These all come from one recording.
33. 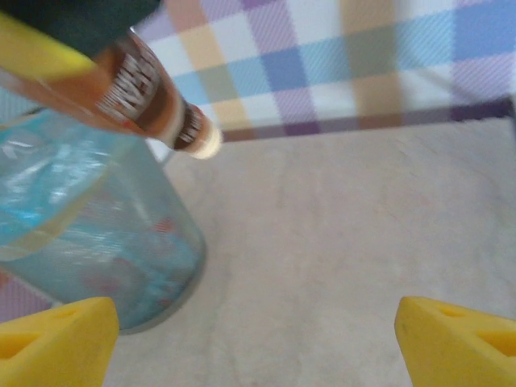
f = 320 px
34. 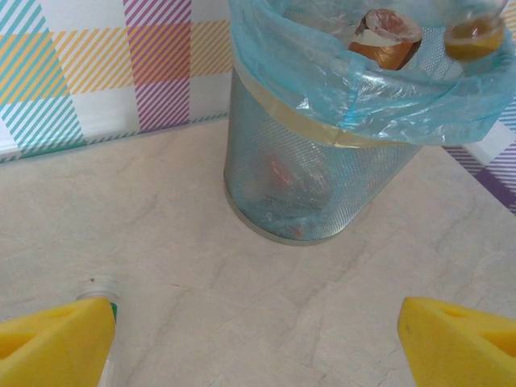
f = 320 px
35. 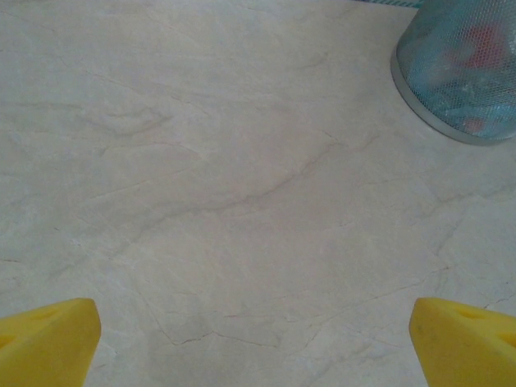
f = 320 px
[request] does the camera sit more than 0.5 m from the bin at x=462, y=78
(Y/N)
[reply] N
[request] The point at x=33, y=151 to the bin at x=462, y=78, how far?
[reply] 0.464 m
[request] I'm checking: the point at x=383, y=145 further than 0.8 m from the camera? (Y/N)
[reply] N
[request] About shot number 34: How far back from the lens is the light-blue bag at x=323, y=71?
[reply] 0.218 m
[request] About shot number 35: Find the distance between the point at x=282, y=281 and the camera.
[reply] 0.316 m
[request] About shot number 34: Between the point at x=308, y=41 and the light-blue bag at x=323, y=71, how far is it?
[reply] 0.023 m
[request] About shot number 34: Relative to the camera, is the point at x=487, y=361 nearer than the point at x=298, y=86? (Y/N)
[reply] Y
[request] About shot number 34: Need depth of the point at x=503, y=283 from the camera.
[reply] 0.476 m
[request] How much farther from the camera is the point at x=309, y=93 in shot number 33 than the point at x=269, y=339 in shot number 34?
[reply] 0.323 m
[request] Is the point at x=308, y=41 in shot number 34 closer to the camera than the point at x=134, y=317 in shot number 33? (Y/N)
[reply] Y
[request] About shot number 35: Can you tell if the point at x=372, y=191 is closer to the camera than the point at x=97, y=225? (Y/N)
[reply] N
